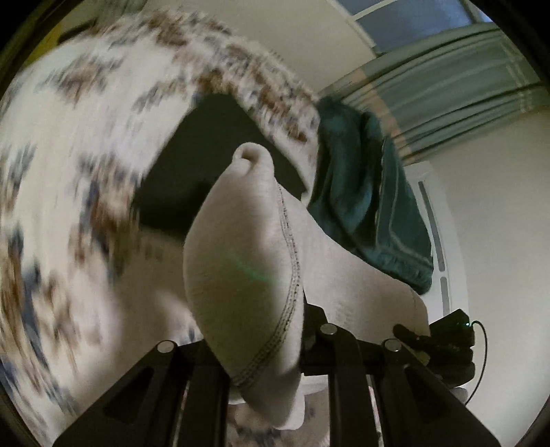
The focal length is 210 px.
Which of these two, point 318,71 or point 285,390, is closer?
point 285,390

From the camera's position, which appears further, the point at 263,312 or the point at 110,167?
the point at 110,167

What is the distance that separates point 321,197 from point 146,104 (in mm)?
522

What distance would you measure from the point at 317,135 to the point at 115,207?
29.92 inches

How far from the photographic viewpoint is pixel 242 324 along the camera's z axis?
67 mm

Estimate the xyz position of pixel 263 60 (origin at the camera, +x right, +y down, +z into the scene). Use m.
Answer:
(-0.060, -0.776, 0.716)

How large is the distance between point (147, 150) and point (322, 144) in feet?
2.119

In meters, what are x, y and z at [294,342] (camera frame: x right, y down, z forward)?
(0.006, 0.040, 0.069)

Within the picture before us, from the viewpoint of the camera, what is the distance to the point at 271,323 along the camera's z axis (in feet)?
0.221

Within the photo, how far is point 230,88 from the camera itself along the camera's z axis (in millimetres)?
514

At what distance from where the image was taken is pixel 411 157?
1.274 m

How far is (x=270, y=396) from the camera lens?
0.063m

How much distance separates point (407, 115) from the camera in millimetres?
1018

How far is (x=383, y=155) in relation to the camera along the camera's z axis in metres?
0.540

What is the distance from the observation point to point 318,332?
0.079 metres

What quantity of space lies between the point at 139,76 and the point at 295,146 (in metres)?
0.518
